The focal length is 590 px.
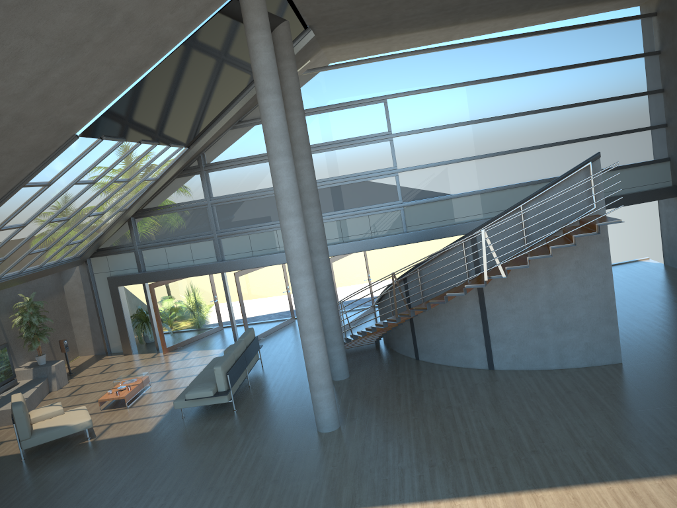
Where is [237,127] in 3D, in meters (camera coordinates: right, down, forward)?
(-2.62, -3.25, 15.14)

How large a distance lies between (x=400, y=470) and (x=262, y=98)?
562 cm

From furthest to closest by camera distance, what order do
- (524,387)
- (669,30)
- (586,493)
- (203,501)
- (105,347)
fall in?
(105,347) > (669,30) > (524,387) > (203,501) > (586,493)

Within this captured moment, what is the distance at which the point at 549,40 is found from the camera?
1488cm

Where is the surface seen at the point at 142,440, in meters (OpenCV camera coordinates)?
(-3.44, 3.27, 10.30)

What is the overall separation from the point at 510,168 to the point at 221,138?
24.7 ft

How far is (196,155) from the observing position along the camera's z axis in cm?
1531

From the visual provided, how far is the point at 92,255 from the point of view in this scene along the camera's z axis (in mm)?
16725

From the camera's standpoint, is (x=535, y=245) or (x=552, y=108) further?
(x=552, y=108)

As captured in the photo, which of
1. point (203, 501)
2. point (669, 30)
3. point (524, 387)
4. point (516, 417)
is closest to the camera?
point (203, 501)

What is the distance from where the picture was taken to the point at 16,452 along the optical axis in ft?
35.1

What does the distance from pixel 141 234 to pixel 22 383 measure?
15.5 feet

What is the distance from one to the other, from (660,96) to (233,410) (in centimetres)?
1323

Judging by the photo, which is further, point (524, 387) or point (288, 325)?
point (288, 325)

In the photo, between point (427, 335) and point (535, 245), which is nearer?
point (535, 245)

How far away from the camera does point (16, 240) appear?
37.2 feet

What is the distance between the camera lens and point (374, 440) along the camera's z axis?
8801mm

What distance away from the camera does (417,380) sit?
1092 cm

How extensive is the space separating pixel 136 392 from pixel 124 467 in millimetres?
3467

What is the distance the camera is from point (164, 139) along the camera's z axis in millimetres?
12112

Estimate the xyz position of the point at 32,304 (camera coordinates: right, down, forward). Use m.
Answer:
(-7.51, 1.24, 14.39)

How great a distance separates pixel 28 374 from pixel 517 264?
11950 mm

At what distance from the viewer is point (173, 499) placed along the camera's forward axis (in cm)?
803
